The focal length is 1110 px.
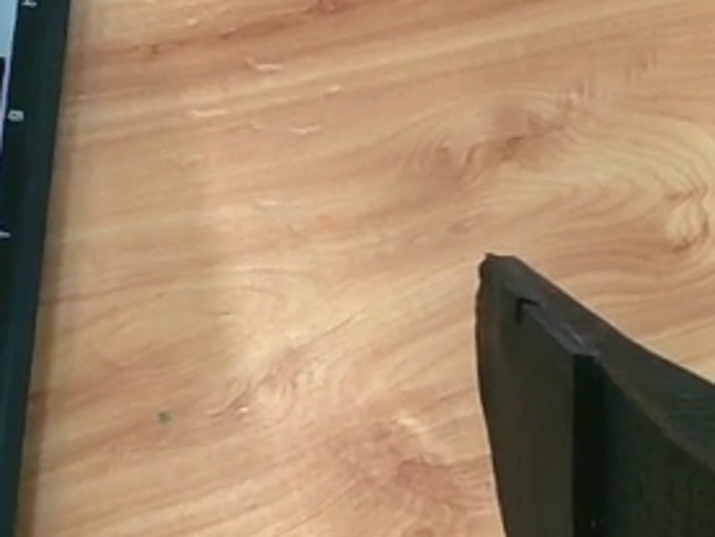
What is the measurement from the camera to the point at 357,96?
1.090 ft

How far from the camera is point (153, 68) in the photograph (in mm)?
317

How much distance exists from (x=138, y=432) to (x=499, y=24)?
0.536 feet

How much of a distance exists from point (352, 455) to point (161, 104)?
11.7 centimetres

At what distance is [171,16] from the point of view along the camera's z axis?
0.318 m

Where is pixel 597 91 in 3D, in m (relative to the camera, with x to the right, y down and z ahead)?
(0.074, -0.056, 0.350)

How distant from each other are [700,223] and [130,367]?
0.183 meters

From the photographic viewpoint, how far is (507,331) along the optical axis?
125mm

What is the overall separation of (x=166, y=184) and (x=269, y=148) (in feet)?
0.106

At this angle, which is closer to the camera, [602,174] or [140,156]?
[140,156]

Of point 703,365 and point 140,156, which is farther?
point 703,365

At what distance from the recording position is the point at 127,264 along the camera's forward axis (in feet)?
1.045

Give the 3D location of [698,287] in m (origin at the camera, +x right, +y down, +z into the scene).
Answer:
(0.106, 0.005, 0.360)

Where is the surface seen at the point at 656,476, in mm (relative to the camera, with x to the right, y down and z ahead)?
(21, 14, 81)

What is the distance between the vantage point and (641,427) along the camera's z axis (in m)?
0.091

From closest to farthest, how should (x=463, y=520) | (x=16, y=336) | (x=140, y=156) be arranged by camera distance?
(x=16, y=336)
(x=140, y=156)
(x=463, y=520)

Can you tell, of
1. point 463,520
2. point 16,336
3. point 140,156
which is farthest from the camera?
point 463,520

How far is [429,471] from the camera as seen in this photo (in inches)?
13.46

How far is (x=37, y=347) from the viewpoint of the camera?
31.3 centimetres

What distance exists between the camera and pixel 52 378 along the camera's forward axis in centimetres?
31.5

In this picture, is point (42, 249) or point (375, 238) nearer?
point (42, 249)

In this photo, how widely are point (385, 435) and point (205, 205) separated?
87 mm

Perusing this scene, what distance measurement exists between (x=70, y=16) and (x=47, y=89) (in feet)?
0.071
